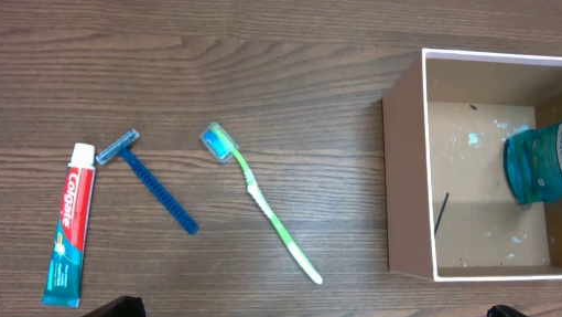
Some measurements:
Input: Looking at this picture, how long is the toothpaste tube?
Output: It's about 144 mm long.
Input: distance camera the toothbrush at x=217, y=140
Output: Roughly 348 mm.
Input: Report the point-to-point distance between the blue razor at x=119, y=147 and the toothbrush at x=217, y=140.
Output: ~89 mm
